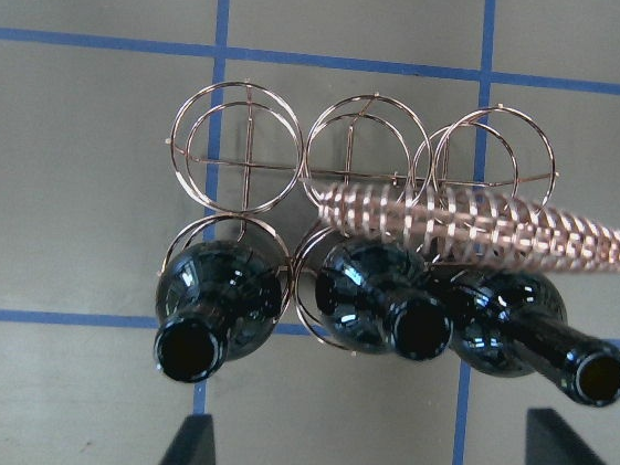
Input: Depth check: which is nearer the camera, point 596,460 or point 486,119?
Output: point 596,460
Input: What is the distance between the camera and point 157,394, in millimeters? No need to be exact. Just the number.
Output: 452
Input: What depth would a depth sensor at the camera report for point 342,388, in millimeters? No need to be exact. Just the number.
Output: 458
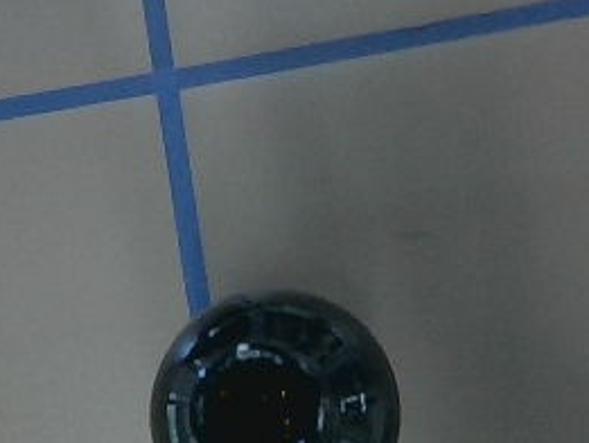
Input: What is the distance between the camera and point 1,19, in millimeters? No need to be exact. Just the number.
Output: 473
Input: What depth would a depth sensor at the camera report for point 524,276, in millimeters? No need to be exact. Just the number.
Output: 447
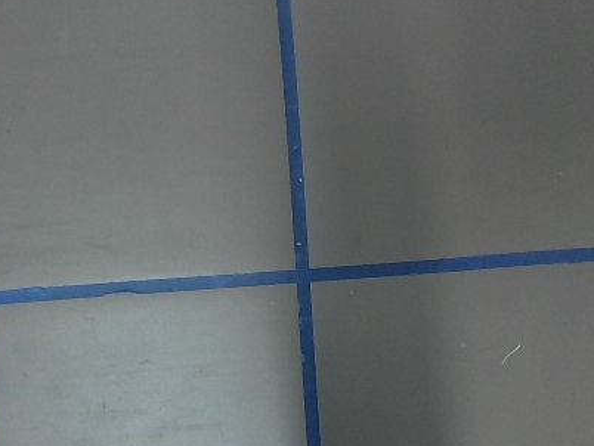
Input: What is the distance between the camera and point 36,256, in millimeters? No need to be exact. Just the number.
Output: 484
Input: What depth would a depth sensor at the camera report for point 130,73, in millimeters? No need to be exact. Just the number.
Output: 489
